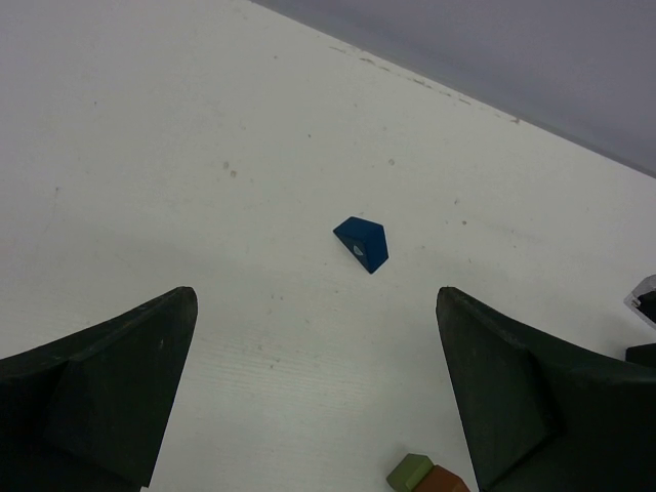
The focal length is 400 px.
To fit around the blue wedge block at (362, 243), the fingers should spread 1.5 inches.
The overall length of the blue wedge block at (362, 243) works out to 2.2 inches.
Looking at the blue wedge block at (362, 243) and the olive block at (411, 473), the one further back is the blue wedge block.
